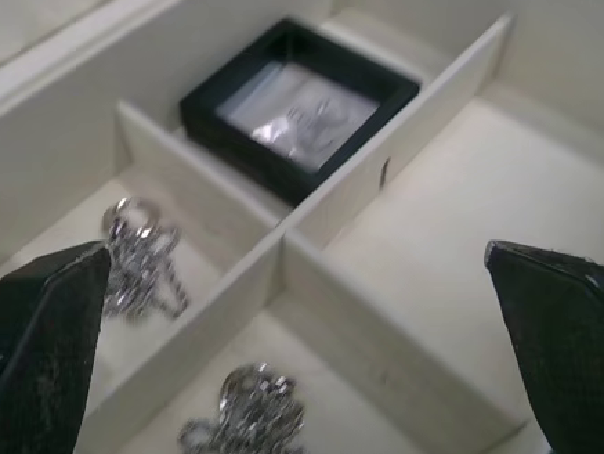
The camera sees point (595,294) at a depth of 8 centimeters.
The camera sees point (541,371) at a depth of 9 centimeters.
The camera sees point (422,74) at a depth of 25 centimeters.
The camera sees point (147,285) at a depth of 20 centimeters.
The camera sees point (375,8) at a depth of 26 centimeters.
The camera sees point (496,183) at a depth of 22 centimeters.
